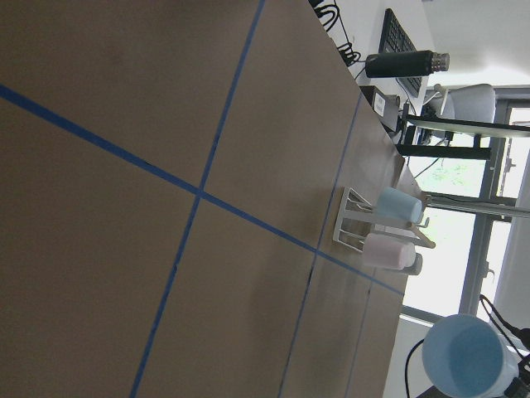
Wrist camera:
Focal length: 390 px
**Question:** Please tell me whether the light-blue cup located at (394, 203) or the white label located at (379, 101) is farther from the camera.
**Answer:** white label

